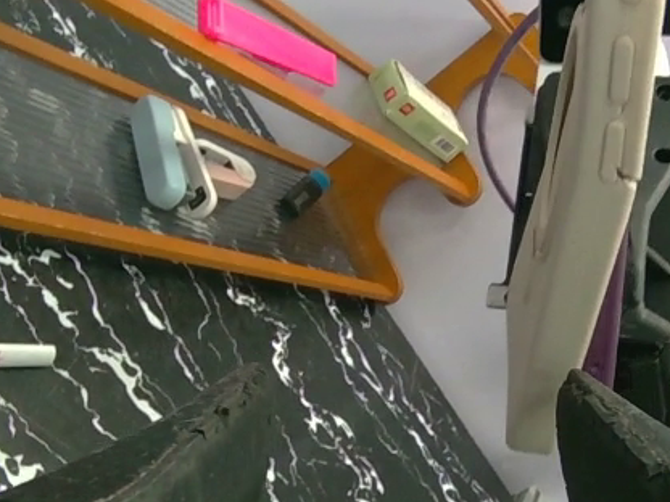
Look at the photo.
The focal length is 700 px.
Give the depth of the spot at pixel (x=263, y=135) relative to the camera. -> 82.6 centimetres
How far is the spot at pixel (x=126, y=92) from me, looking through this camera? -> 61.4 centimetres
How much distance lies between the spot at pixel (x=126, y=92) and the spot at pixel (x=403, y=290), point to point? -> 34.6 centimetres
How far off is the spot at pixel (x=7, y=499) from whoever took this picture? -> 8.2 centimetres
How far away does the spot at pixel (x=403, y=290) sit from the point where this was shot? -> 77.8 centimetres
